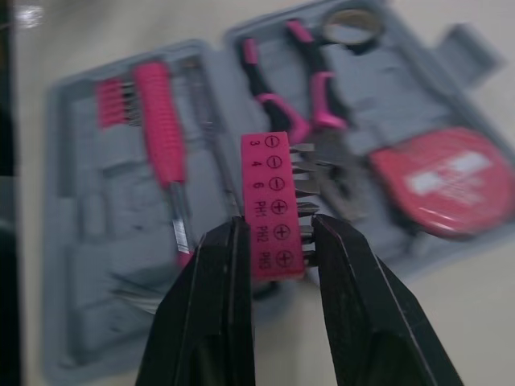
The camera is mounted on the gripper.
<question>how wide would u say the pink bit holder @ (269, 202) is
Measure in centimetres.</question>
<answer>1.6</answer>
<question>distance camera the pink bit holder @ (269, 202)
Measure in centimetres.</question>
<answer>9.9</answer>
